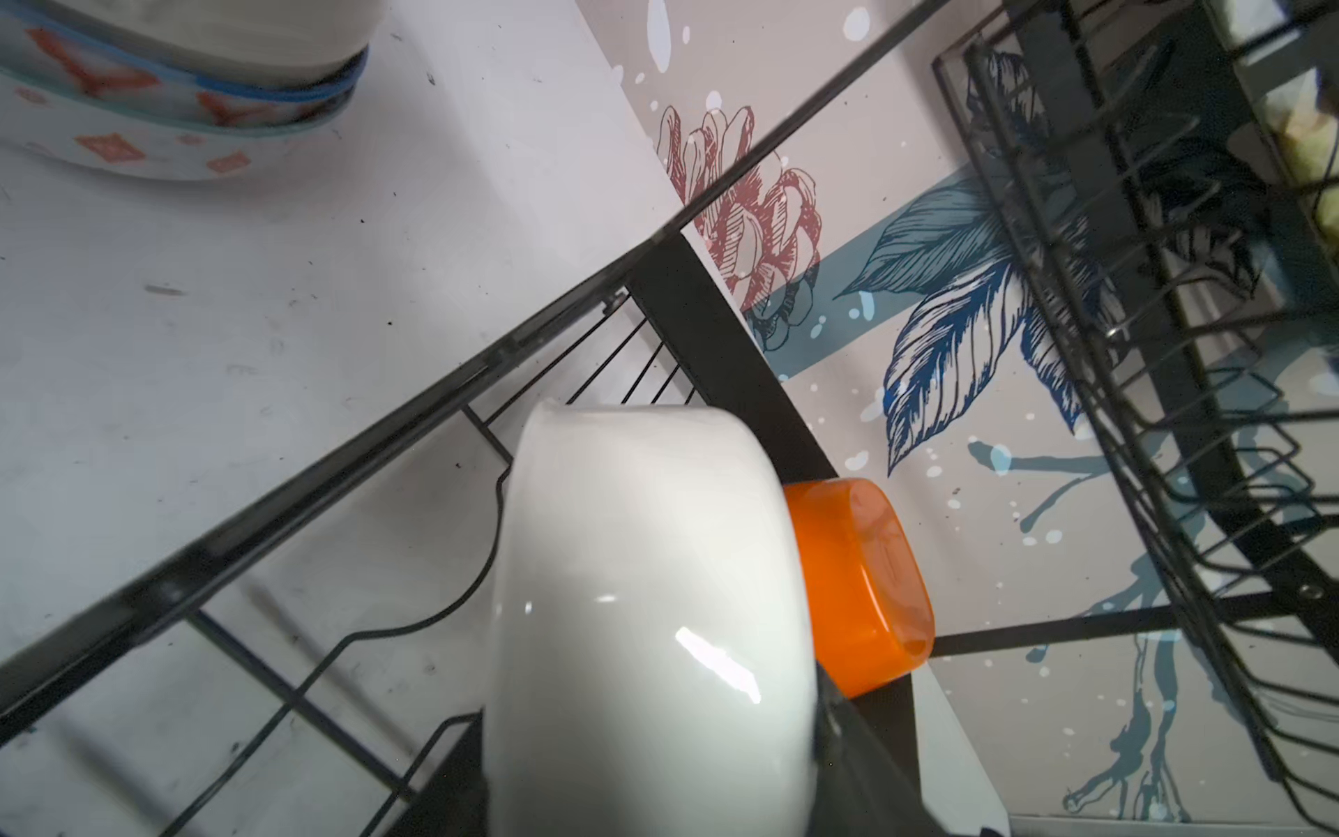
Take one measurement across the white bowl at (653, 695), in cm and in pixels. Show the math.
Actual size: about 4.8 cm
Edges: (493, 620), (808, 620)
Size in the image = 808 - 493 = 315 px
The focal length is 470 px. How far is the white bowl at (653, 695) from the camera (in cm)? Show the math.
Distance from the camera = focal length * actual size / size in the image = 470 * 4.8 / 315 = 7.2 cm
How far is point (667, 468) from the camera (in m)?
0.08
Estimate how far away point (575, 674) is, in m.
0.07
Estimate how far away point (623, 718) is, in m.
0.07
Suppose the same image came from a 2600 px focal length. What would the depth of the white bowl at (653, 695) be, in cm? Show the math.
Distance from the camera = focal length * actual size / size in the image = 2600 * 4.8 / 315 = 39.6 cm
